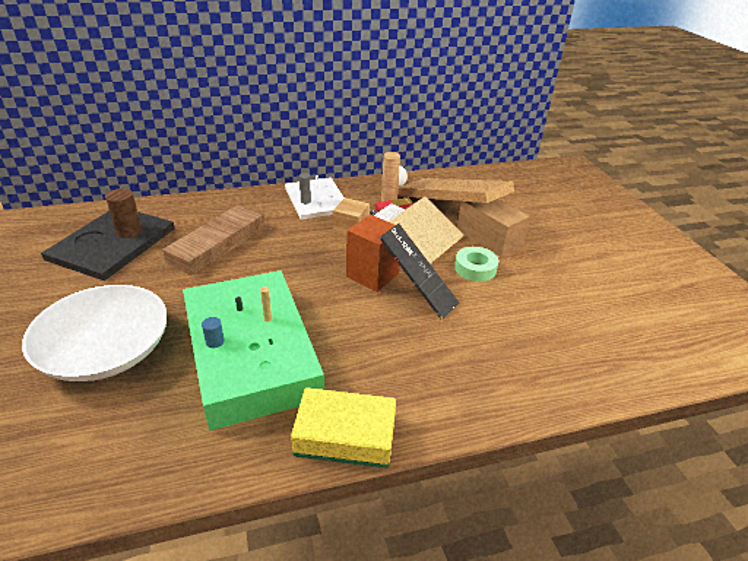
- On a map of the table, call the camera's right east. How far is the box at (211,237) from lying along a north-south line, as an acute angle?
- 30°
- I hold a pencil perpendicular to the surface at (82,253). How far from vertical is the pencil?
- 3°
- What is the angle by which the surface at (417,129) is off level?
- 90°
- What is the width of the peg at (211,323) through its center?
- 2 cm
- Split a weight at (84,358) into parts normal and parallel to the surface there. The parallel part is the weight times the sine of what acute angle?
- 0°
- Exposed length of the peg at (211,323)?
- 3 cm
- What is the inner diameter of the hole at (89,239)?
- 4 cm
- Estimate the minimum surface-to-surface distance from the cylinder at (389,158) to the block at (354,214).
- 8 cm
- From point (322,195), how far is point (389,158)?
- 14 cm
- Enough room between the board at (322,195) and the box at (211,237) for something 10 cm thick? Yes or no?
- No
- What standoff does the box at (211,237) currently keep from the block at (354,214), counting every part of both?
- 11 cm
